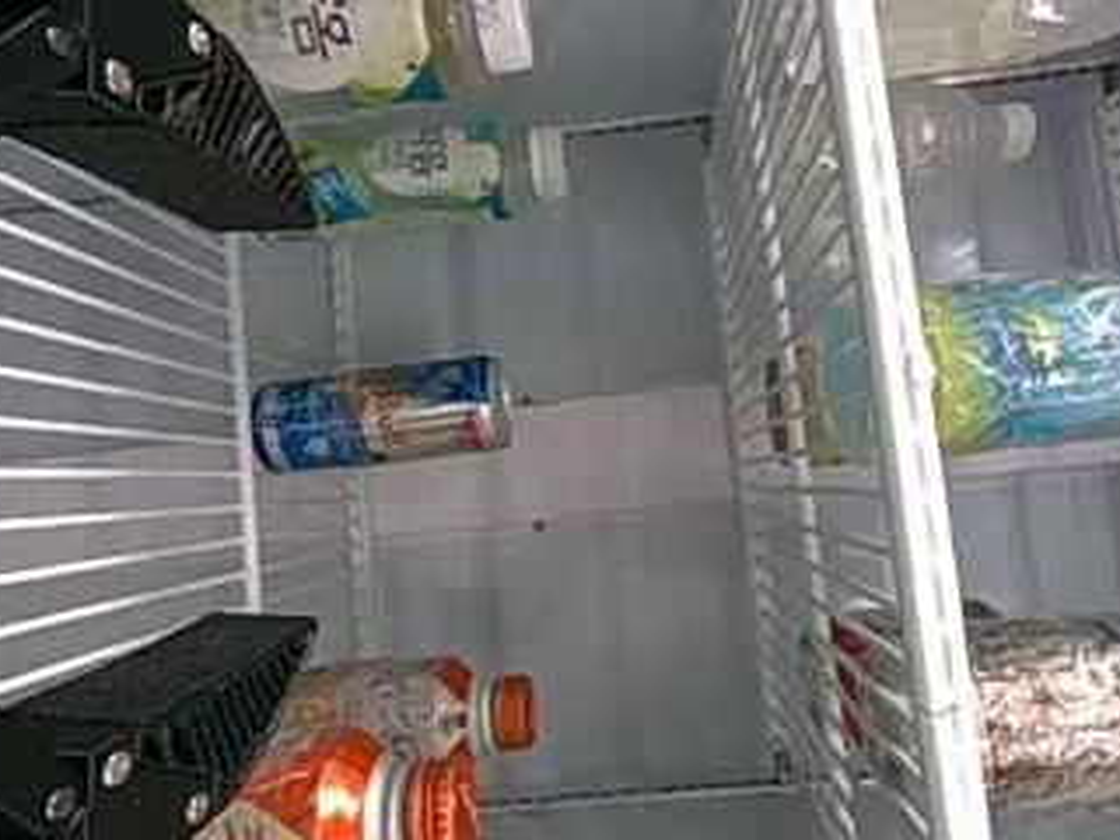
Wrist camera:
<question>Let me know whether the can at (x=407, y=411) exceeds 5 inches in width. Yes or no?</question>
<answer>no</answer>
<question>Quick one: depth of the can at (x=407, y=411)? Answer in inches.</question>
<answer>approx. 15.4 inches</answer>
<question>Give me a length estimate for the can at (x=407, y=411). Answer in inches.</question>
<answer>approx. 5.3 inches</answer>
